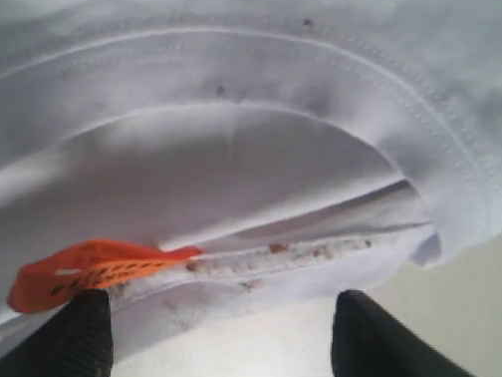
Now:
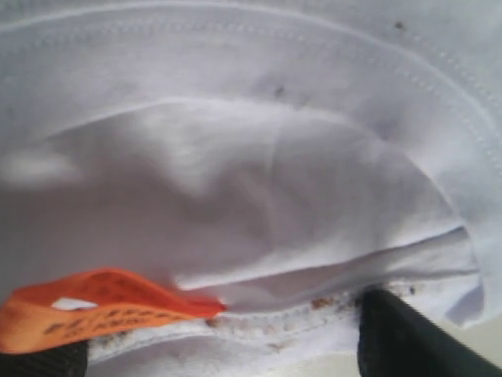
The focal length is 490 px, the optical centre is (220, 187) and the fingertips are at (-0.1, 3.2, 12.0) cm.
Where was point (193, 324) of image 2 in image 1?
[177, 271]
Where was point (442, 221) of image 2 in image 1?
[383, 176]
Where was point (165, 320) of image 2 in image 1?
[151, 269]
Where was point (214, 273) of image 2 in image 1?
[189, 233]
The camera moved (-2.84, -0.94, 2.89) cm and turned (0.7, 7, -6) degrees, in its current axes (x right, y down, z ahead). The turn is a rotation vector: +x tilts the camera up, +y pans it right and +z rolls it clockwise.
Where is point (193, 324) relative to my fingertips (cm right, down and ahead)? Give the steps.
Match in image 1: (177, 271)
Lens distortion: small
With the camera's turn undone = (177, 271) rotated by (-0.7, -7, 6) degrees = (107, 271)
Parallax in x = 107 - 193 = -86 px
Pixels from centre = 107 - 220 = -113 px
Depth = (focal length * move right - pixels from centre * move ahead) / parallax = (490 * (-2.84) - (-113) * 2.89) / (-86) = (-1391.6 - (-326.57)) / (-86) = -1065.03 / (-86) = 12.4 cm
Right of the camera = (x - centre x) * depth / focal length = (193 - 220) * 12.4 / 490 = -0.7 cm
Down from the camera = (y - centre y) * depth / focal length = (324 - 187) * 12.4 / 490 = 3.5 cm
From the fingertips = (right, down, depth) - fingertips = (-0.7, 3.5, 12.4) - (-0.1, 3.2, 12.0) = (-0.6, 0.3, 0.4) cm
Between the fingers? yes
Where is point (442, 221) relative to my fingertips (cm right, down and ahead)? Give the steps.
Match in image 1: (383, 176)
Lens distortion: small
With the camera's turn undone = (383, 176) rotated by (-0.7, -7, 6) degrees = (319, 196)
Parallax in x = 319 - 442 = -123 px
Pixels from centre = 319 - 220 = 99 px
Depth = (focal length * move right - pixels from centre * move ahead) / parallax = (490 * (-2.84) - 99 * 2.89) / (-123) = (-1391.6 - 286.11) / (-123) = -1677.71 / (-123) = 13.6 cm
Right of the camera = (x - centre x) * depth / focal length = (442 - 220) * 13.6 / 490 = 6.2 cm
Down from the camera = (y - centre y) * depth / focal length = (221 - 187) * 13.6 / 490 = 0.9 cm
From the fingertips = (right, down, depth) - fingertips = (6.2, 0.9, 13.6) - (-0.1, 3.2, 12.0) = (6.3, -2.3, 1.6) cm
Between the fingers? no
